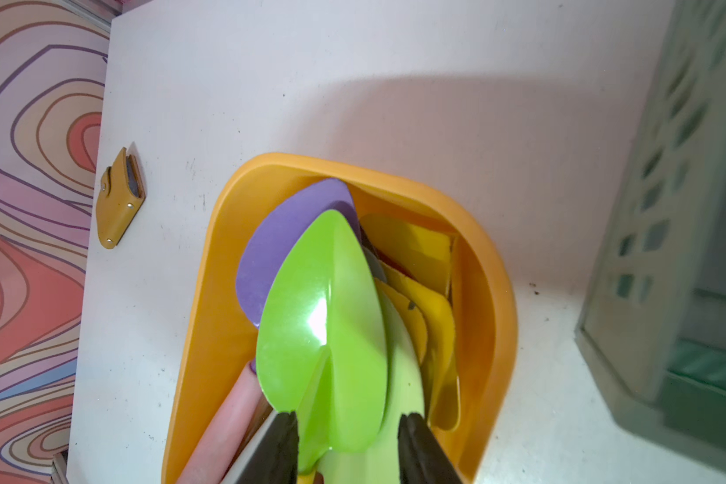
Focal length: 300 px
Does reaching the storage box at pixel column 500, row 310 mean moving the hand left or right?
right
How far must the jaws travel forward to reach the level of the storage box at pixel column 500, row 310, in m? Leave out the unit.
0.014
